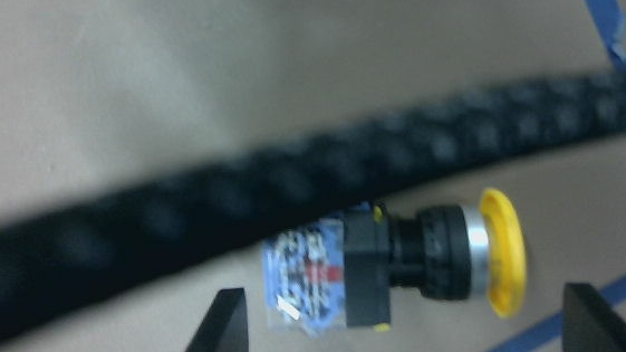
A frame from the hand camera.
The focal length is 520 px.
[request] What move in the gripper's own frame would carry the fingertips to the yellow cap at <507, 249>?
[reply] 3 centimeters right, 1 centimeter up and 0 centimeters forward to reach the yellow cap at <507, 249>.
